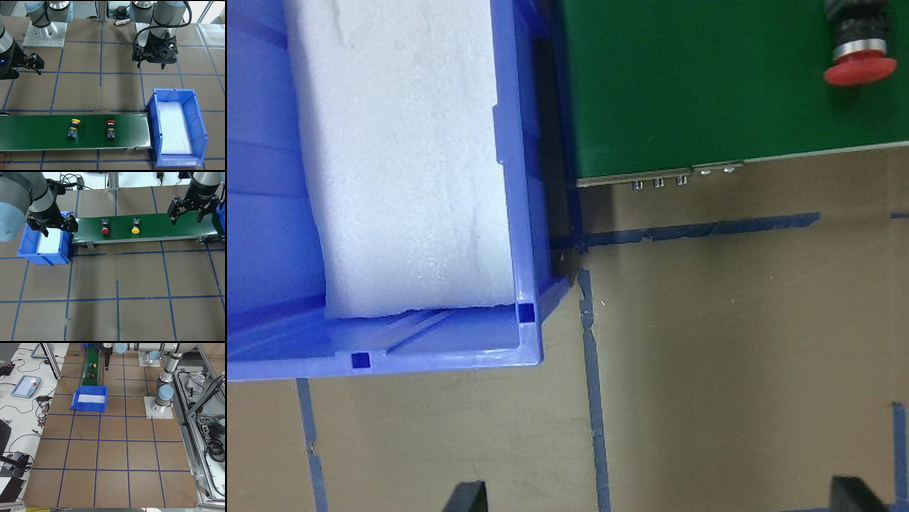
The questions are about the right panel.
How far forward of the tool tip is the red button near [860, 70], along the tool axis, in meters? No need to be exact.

0.19m

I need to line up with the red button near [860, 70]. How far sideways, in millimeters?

right 134mm

